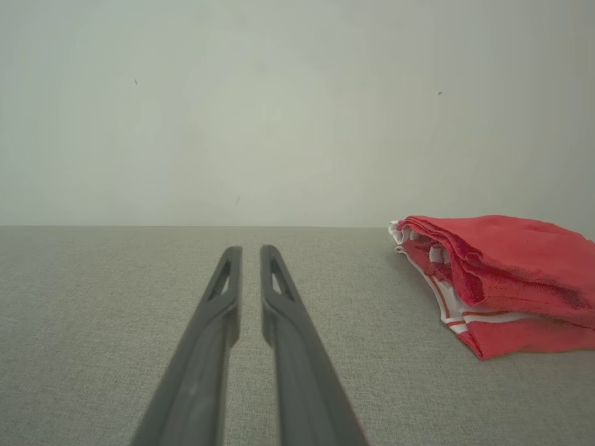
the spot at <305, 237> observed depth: 48.0 centimeters
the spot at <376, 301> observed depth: 33.1 centimeters
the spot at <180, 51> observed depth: 58.1 centimeters
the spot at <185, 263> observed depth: 39.1 centimeters
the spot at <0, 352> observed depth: 24.2 centimeters
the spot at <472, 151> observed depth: 63.5 centimeters
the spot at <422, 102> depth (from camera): 60.8 centimeters
